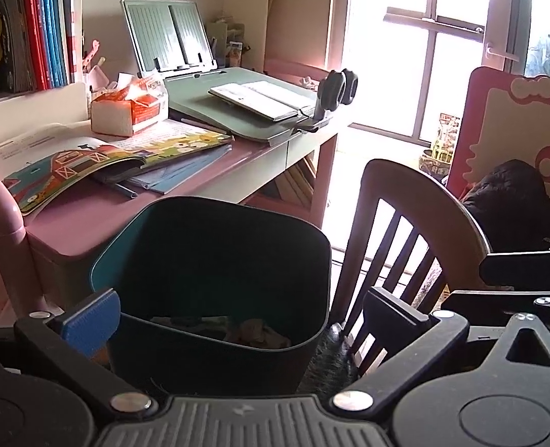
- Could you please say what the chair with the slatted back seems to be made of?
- Brown wood.
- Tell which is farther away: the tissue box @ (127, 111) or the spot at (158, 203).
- The tissue box @ (127, 111).
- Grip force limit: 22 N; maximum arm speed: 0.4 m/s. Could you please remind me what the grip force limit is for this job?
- The grip force limit is 22 N.
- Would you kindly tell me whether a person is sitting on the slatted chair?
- No, nobody is sitting on the slatted chair.
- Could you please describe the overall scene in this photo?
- A dark open bin sits in front of a pink desk that holds magazines, a tissue box and a green board with an open book on it. A wooden chair stands to the right, and bright light comes through windows in the background. Parts of a dark gripper are visible along the bottom of the image.
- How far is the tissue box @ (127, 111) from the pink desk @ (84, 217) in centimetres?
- 24.1 centimetres.
